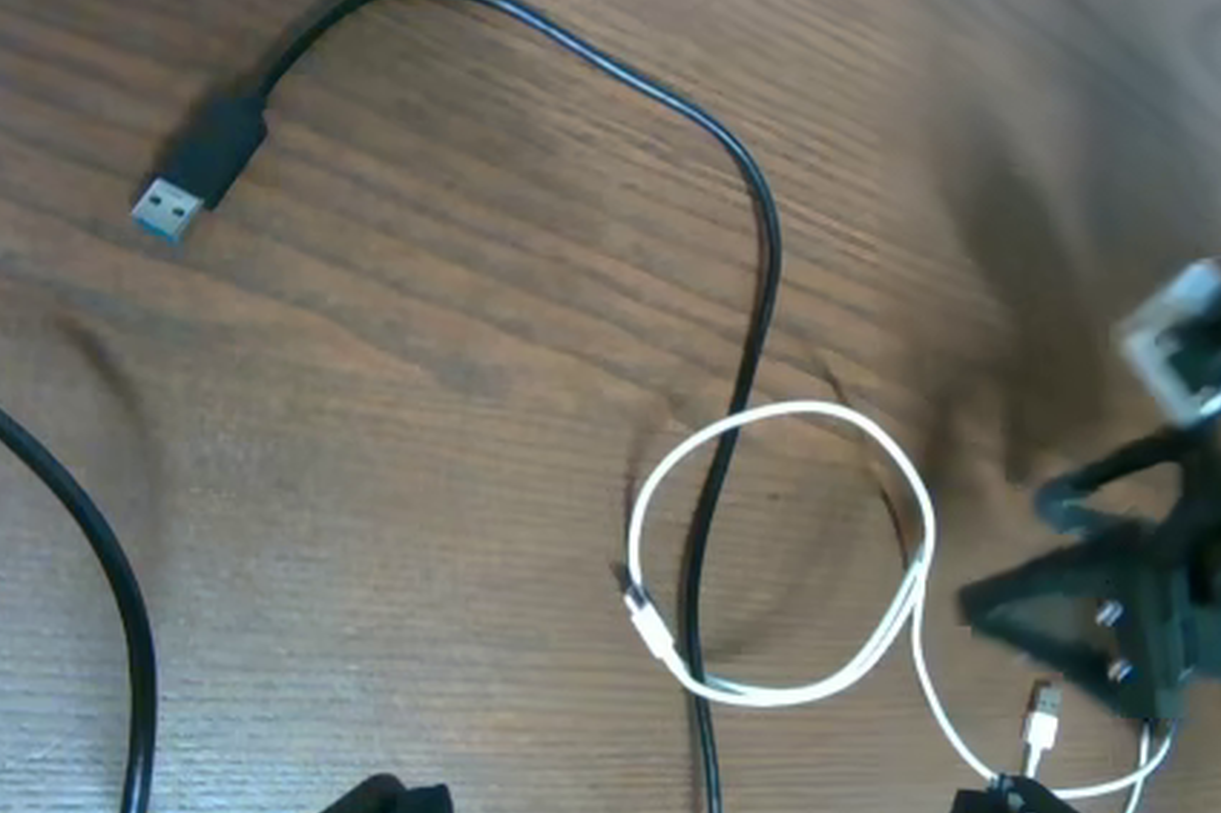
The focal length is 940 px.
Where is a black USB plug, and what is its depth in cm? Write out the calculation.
Position in the image: (214, 150)
Opposite edges: (155, 235), (247, 96)
Apparent size = sqrt((247 - 155)^2 + (235 - 96)^2) = 167 px
True size ≈ 4.4 cm
Distance = focal length * true size / apparent size = 940 * 4.4 / 167 = 24.8 cm
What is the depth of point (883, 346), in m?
0.373
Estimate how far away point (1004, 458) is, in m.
0.413
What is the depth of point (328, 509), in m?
0.261
